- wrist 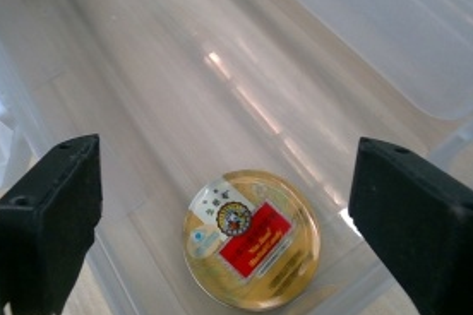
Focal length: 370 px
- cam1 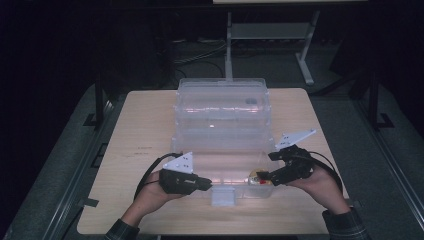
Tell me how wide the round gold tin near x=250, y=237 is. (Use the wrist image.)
It's about 6.7 cm across.

